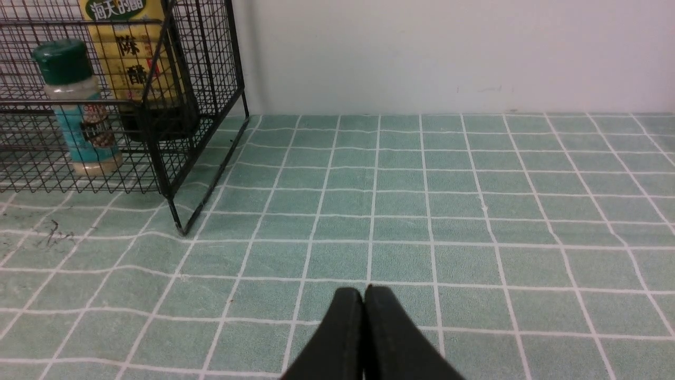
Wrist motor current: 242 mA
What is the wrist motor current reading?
242 mA
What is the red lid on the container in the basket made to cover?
The lid is green, not red.
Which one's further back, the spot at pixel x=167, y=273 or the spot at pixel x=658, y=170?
The spot at pixel x=658, y=170
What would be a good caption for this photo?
A dark gripper points across a green checked surface with a black wire basket at the left.
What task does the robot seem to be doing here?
Unclear; the gripper isn't holding anything.
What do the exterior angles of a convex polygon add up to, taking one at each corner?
They always add up to 360 degrees.
